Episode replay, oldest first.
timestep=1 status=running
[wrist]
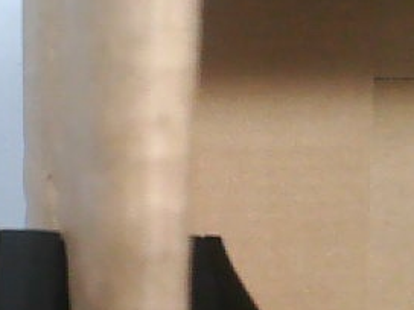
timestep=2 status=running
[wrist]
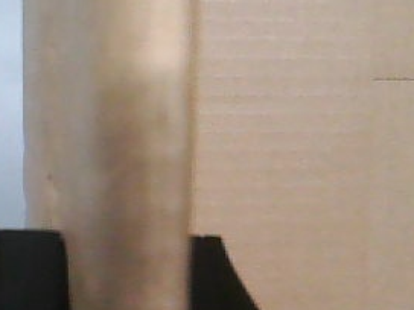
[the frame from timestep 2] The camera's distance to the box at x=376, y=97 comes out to 33.7 centimetres.
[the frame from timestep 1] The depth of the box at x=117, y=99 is 7.9 centimetres.
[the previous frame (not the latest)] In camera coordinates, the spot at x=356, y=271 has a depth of 35.4 centimetres.
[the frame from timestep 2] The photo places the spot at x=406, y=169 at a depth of 34.3 centimetres.
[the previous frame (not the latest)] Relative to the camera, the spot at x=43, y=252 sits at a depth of 10.2 centimetres.
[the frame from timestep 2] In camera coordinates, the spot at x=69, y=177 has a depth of 10.7 centimetres.
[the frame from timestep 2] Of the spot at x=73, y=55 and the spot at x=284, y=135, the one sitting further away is the spot at x=284, y=135.
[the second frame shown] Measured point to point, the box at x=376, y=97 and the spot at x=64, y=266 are 25.1 centimetres apart.
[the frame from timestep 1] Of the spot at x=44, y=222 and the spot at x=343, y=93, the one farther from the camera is the spot at x=343, y=93.
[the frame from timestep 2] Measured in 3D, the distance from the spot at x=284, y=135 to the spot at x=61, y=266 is 22.1 centimetres.
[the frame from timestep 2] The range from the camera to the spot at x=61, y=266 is 10.5 centimetres.
